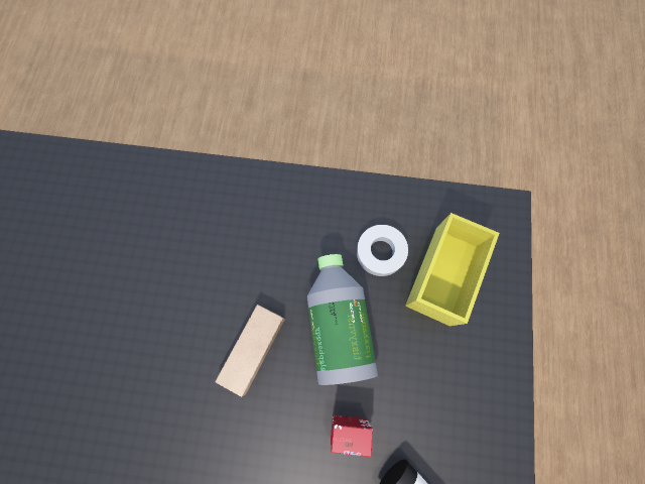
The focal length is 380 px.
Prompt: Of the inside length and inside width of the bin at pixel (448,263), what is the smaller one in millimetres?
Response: 53 mm

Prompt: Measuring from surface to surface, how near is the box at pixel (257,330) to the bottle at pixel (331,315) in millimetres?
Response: 34 mm

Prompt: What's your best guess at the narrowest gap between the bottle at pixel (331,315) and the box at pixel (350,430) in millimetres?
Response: 40 mm

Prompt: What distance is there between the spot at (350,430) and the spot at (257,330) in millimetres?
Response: 155 mm

